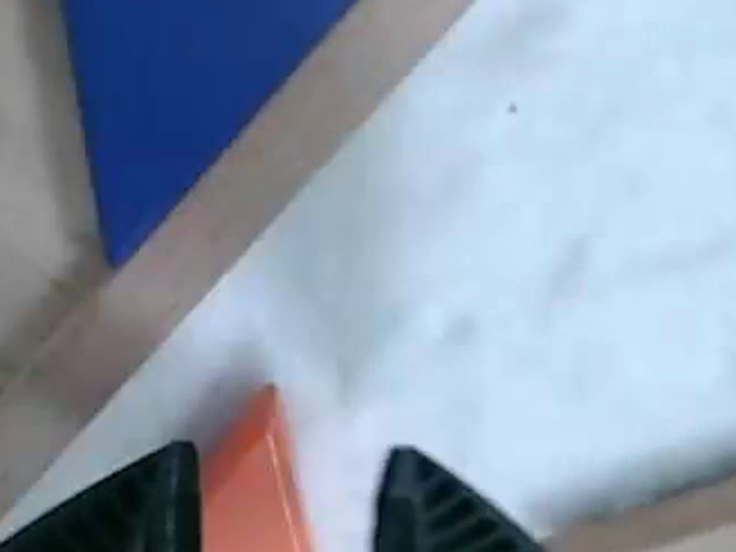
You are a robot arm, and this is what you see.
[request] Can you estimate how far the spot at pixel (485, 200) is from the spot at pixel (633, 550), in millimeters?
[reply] 50 millimeters
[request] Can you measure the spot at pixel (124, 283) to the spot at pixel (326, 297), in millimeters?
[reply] 24 millimeters
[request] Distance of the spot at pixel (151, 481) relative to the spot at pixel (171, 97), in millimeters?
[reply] 42 millimeters
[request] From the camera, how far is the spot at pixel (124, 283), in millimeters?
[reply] 113 millimeters
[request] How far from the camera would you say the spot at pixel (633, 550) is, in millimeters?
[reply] 132 millimeters
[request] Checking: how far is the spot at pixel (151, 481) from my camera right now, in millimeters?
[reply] 111 millimeters
